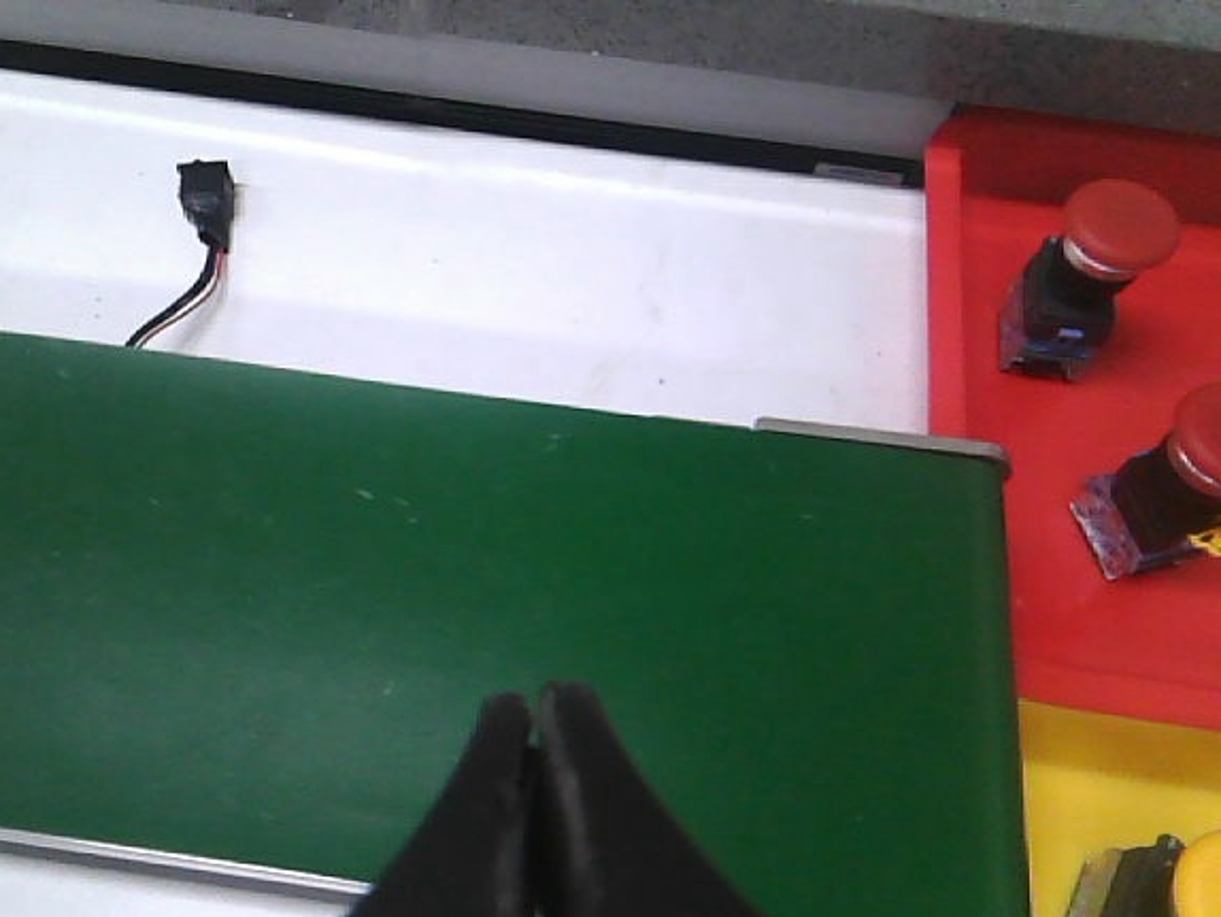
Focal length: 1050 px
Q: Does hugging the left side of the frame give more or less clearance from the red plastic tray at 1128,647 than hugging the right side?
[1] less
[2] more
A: 2
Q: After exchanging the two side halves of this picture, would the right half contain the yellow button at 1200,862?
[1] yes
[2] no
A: 2
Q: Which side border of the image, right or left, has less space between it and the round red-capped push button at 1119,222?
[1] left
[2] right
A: 2
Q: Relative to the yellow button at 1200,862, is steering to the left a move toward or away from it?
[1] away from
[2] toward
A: 1
